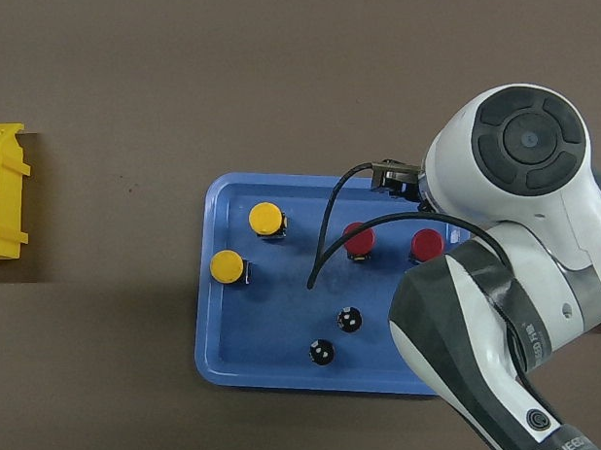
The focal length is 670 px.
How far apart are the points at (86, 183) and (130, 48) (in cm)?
19.0
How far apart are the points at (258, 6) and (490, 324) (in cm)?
63.1
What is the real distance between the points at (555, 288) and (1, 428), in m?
0.717
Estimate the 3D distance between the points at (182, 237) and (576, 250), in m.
0.563
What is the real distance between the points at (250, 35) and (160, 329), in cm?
40.5
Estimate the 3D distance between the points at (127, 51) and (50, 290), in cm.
32.9
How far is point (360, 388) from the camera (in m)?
0.810
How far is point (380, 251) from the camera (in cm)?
85.6
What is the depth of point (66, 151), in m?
0.873
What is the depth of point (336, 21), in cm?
89.0
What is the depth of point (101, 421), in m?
0.839
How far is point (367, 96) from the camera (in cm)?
88.1
